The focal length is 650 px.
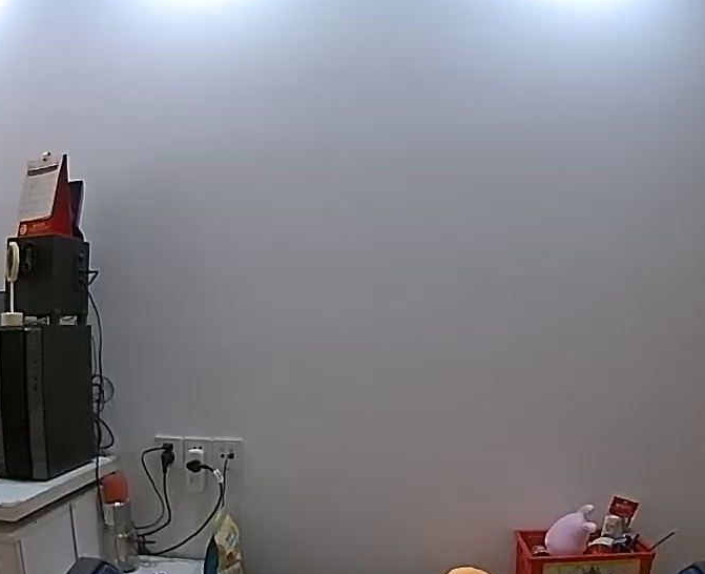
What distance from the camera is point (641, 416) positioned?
160.8 cm

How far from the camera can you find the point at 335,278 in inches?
66.63

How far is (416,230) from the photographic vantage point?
1690 mm

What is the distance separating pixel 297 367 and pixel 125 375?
49.0 cm

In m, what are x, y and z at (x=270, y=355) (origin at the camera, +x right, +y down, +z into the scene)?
(-0.215, 0.178, 1.687)

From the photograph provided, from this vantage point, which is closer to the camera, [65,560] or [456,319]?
[65,560]

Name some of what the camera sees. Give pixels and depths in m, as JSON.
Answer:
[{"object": "red crate", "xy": [582, 572], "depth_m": 1.374}]

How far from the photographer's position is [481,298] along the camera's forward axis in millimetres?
1664

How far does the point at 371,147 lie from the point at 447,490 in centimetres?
93.0

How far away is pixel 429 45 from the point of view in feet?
5.691

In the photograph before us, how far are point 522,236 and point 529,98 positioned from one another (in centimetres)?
39.5

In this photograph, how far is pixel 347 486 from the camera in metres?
1.644

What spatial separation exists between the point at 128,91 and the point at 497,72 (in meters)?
1.055

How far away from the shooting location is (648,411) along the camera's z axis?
160.8cm

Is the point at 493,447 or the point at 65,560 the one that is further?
the point at 493,447

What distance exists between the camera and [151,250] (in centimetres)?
173.6

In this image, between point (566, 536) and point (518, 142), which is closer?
point (566, 536)

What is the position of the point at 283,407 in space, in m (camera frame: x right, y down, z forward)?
(-0.183, 0.312, 1.673)
